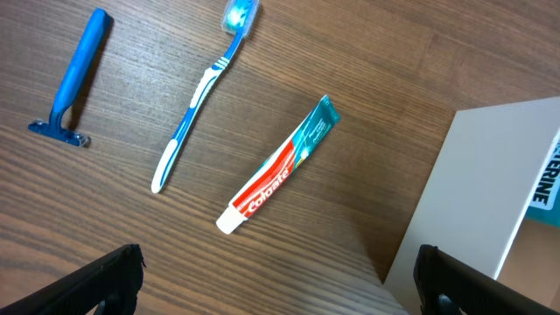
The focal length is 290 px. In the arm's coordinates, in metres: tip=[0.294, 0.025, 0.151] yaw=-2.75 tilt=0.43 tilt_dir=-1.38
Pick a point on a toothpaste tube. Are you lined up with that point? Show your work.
Toothpaste tube: at (281, 164)
Spot straight below the gripper: (264, 192)
Offset right in the picture ≈ 0.014 m
Offset up in the picture ≈ 0.023 m
Picture right, in the arm's axes = (cos(yaw), sin(yaw)) = (cos(-2.75), sin(-2.75)) = (-0.924, -0.382)
Picture up, in the arm's axes = (-sin(yaw), cos(yaw)) = (0.382, -0.924)
Move = offset right × picture right + offset up × picture up = 0.014 × (-0.924, -0.382) + 0.023 × (0.382, -0.924) = (-0.004, -0.027) m
New position = tip + move = (0.294, 0.025) + (-0.004, -0.027) = (0.290, -0.002) m
Length of the move = √((-0.004)² + (-0.027)²) = 0.027 m
Lined up (within 0.02 m)? 0.027 ≥ 0.02, so no
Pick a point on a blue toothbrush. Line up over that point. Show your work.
Blue toothbrush: at (240, 13)
Spot straight below the gripper: (264, 192)
Offset right in the picture ≈ -0.020 m
Offset up in the picture ≈ 0.148 m
Picture right, in the arm's axes = (cos(yaw), sin(yaw)) = (cos(-2.75), sin(-2.75)) = (-0.924, -0.382)
Picture up, in the arm's axes = (-sin(yaw), cos(yaw)) = (0.382, -0.924)
Move = offset right × picture right + offset up × picture up = -0.020 × (-0.924, -0.382) + 0.148 × (0.382, -0.924) = (0.075, -0.129) m
New position = tip + move = (0.294, 0.025) + (0.075, -0.129) = (0.369, -0.104) m
Length of the move = √(0.075² + (-0.129)²) = 0.149 m
Lined up before the move (within 0.02 m)? 0.149 ≥ 0.02, so no
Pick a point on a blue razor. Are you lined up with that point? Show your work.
Blue razor: at (51, 129)
Spot straight below the gripper: (264, 192)
Offset right in the picture ≈ -0.170 m
Offset up in the picture ≈ 0.051 m
Picture right, in the arm's axes = (cos(yaw), sin(yaw)) = (cos(-2.75), sin(-2.75)) = (-0.924, -0.382)
Picture up, in the arm's axes = (-sin(yaw), cos(yaw)) = (0.382, -0.924)
Move = offset right × picture right + offset up × picture up = -0.170 × (-0.924, -0.382) + 0.051 × (0.382, -0.924) = (0.177, 0.018) m
New position = tip + move = (0.294, 0.025) + (0.177, 0.018) = (0.471, 0.043) m
Length of the move = √(0.177² + 0.018²) = 0.178 m
Lined up (within 0.02 m)? 0.178 ≥ 0.02, so no
